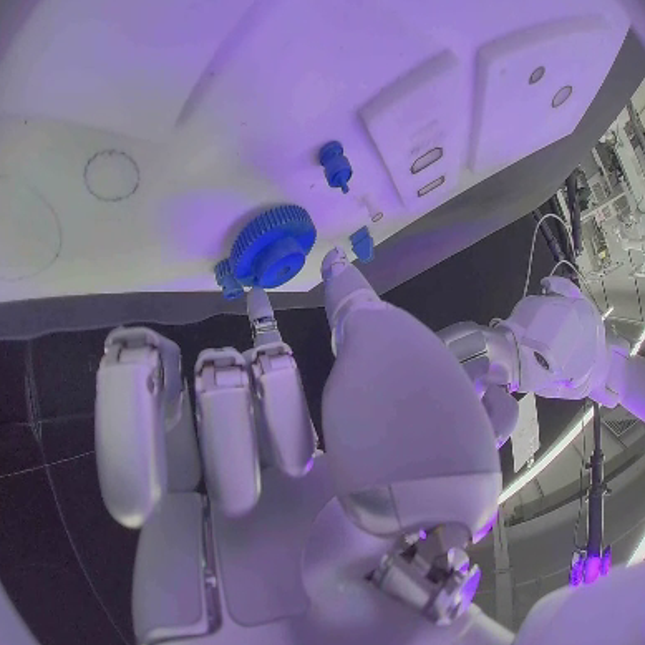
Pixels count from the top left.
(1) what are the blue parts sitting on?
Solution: a pale, whitish surface
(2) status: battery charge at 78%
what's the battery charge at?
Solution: the battery charge is at 78%.
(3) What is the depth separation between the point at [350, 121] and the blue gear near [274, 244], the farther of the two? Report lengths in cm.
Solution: Measured from the camera, the blue gear near [274, 244] sits behind the point at [350, 121] by 4.2 cm.
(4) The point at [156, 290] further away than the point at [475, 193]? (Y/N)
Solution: N
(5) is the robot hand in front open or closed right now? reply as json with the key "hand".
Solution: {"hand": "open"}
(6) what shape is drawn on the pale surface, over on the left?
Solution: there's a thin circle outline marked on it.
